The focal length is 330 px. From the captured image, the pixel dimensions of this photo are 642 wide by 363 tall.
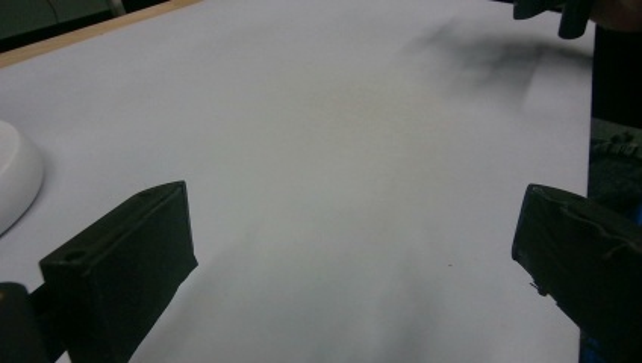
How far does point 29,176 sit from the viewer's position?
0.193 meters

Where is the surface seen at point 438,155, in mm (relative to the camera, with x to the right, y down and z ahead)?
(85, -20, 239)

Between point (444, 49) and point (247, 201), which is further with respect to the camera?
point (444, 49)

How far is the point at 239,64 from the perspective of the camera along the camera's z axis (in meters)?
0.338

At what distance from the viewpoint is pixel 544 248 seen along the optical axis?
78 millimetres

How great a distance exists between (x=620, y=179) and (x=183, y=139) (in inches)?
14.01

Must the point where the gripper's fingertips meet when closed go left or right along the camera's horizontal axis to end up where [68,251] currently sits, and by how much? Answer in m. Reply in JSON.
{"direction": "left", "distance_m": 0.055}

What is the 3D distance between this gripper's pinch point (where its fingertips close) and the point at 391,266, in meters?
0.076

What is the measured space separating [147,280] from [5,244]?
0.562 feet

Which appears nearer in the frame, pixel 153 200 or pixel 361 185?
pixel 153 200

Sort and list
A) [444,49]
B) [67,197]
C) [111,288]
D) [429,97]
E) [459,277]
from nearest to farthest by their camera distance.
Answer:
[111,288] < [459,277] < [67,197] < [429,97] < [444,49]

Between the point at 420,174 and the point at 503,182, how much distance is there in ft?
0.182

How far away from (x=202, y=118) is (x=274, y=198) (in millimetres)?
110

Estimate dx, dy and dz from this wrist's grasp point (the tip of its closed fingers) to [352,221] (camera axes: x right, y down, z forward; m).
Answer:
(0.009, 0.016, 0.081)

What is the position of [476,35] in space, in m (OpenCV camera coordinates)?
(0.191, -0.181, 0.403)

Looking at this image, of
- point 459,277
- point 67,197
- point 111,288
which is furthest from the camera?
point 67,197

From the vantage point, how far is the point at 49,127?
0.255 m

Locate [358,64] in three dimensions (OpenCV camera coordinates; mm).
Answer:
(38, -123, 343)

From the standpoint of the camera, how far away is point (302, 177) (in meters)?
0.220

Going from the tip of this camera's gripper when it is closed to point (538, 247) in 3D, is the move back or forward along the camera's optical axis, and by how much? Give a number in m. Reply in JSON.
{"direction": "back", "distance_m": 0.034}

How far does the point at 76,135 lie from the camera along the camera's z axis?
0.248 m

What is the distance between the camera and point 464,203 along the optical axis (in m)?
0.206

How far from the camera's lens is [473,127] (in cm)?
26.5

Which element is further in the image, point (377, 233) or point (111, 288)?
point (377, 233)

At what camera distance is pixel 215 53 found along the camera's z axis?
35.4 cm

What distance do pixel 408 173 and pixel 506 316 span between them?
0.103 metres

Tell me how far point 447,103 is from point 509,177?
0.096 metres
